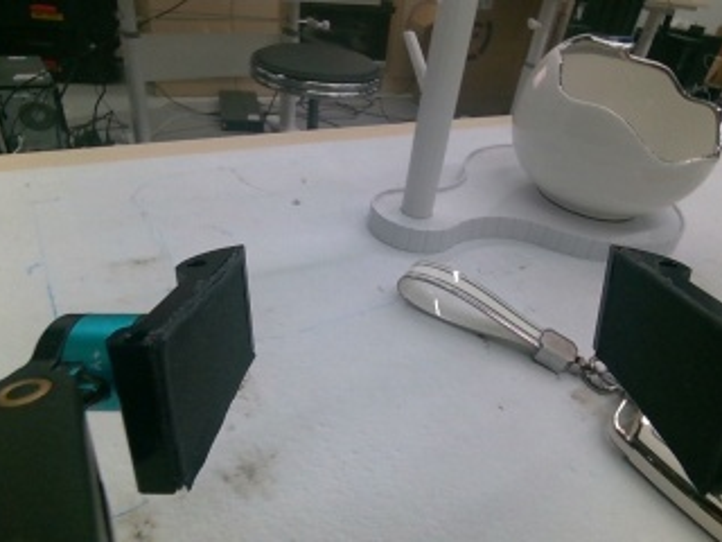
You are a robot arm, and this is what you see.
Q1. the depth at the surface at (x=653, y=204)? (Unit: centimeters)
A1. In camera coordinates, the surface at (x=653, y=204) has a depth of 30.0 centimeters.

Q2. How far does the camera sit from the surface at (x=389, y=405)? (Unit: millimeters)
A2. The distance from the camera to the surface at (x=389, y=405) is 192 millimeters.

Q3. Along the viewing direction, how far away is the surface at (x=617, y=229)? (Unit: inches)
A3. Relative to the camera, the surface at (x=617, y=229) sits at a depth of 12.7 inches.

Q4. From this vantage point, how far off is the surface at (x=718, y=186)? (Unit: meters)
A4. The estimated depth of the surface at (x=718, y=186) from the camera is 0.468 meters.

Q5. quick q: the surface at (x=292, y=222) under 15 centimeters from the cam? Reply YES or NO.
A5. NO.

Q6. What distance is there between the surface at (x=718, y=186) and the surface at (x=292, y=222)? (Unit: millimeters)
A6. As the crow flies, the surface at (x=718, y=186) to the surface at (x=292, y=222) is 435 millimeters.

